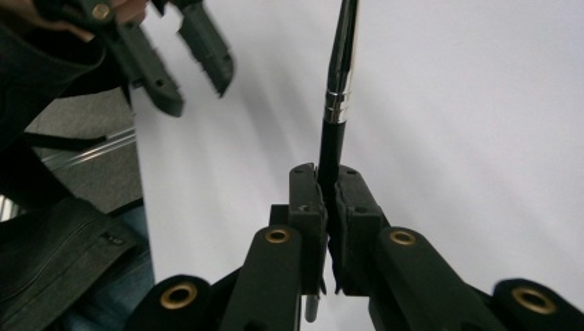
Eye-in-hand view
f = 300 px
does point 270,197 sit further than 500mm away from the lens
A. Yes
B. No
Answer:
B
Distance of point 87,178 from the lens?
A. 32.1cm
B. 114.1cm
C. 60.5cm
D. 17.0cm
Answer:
B
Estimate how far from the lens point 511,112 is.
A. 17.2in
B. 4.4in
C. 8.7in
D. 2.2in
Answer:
C
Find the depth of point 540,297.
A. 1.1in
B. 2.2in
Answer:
B
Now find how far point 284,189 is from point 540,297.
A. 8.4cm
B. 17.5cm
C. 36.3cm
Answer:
B
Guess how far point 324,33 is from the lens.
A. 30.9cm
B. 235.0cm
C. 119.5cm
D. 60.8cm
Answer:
A
